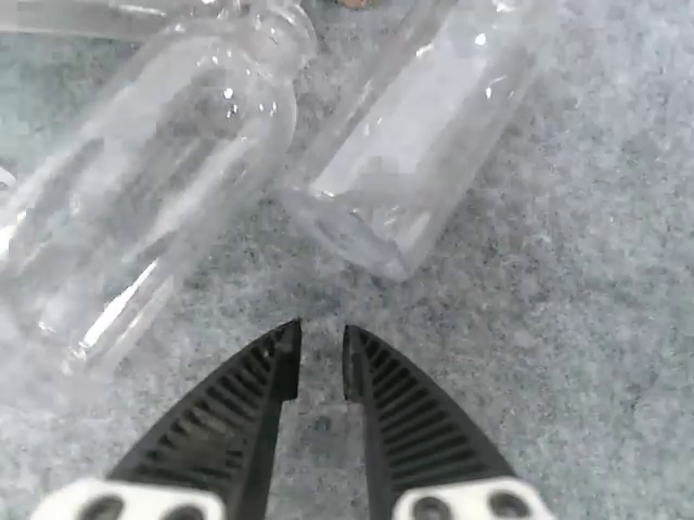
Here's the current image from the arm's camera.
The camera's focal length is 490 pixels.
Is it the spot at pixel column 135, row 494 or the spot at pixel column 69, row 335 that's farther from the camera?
the spot at pixel column 69, row 335
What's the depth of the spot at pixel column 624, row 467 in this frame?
about 0.155 metres
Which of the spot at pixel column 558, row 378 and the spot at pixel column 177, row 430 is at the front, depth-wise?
the spot at pixel column 177, row 430
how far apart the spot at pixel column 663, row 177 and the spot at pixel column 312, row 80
about 0.124 metres
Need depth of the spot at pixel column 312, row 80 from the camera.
about 0.151 metres
